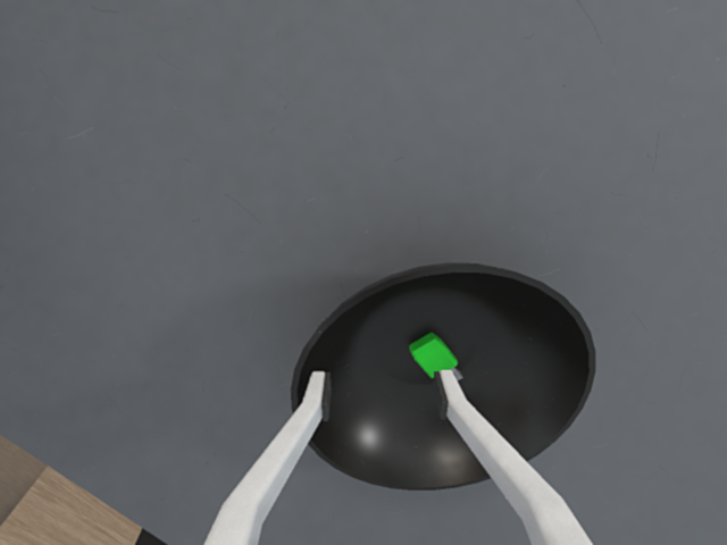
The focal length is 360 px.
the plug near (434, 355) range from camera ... 20.2 centimeters
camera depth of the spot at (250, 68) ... 14.4 centimeters
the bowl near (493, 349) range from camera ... 21.0 centimeters
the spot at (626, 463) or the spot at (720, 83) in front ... the spot at (720, 83)
